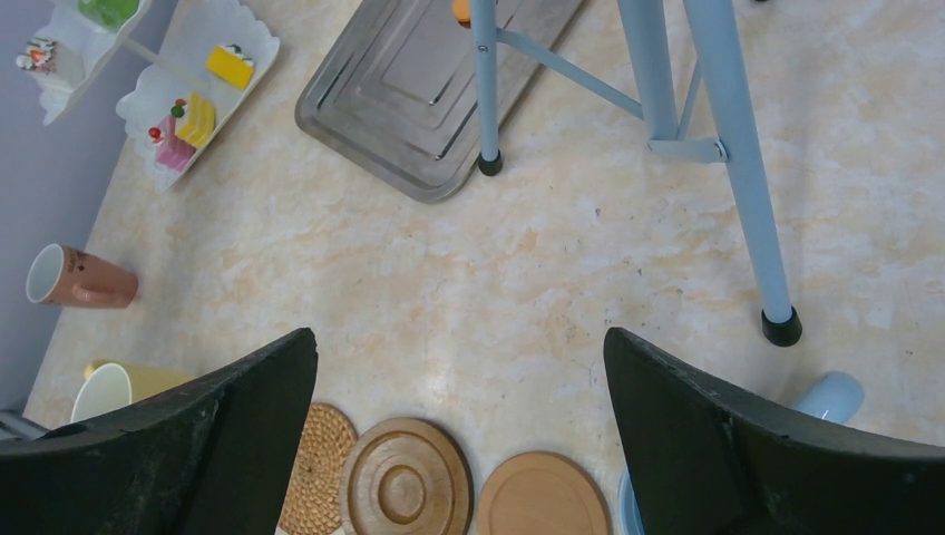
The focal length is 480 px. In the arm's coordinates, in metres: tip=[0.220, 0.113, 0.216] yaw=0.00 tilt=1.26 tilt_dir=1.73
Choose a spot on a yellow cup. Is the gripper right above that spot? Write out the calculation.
Yellow cup: pixel (123, 383)
Where the gripper would land: (600, 398)
Gap right in the picture ≈ -0.377 m
Gap up in the picture ≈ 0.016 m
Picture right, in the arm's axes = (cos(yaw), sin(yaw)) = (cos(0.00), sin(0.00)) = (1.000, 0.000)
Picture up, in the arm's axes = (-sin(yaw), cos(yaw)) = (0.000, 1.000)
Move = gap right × picture right + gap up × picture up = -0.377 × (1.000, 0.000) + 0.016 × (0.000, 1.000) = (-0.377, 0.016) m
Target = tip + move = (0.220, 0.113) + (-0.377, 0.016) = (-0.157, 0.129) m
Distance to move = √((-0.377)² + 0.016²) = 0.377 m
Lined up (within 0.02 m)? 0.377 ≥ 0.02, so no
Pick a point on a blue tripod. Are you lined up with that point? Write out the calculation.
Blue tripod: pixel (733, 149)
Where the gripper would land: (600, 398)
Gap right in the picture ≈ 0.090 m
Gap up in the picture ≈ 0.078 m
Picture right, in the arm's axes = (cos(yaw), sin(yaw)) = (cos(0.00), sin(0.00)) = (1.000, 0.000)
Picture up, in the arm's axes = (-sin(yaw), cos(yaw)) = (0.000, 1.000)
Move = gap right × picture right + gap up × picture up = 0.090 × (1.000, 0.000) + 0.078 × (0.000, 1.000) = (0.090, 0.078) m
Target = tip + move = (0.220, 0.113) + (0.090, 0.078) = (0.310, 0.191) m
Distance to move = √(0.090² + 0.078²) = 0.119 m
Lined up (within 0.02 m)? 0.119 ≥ 0.02, so no
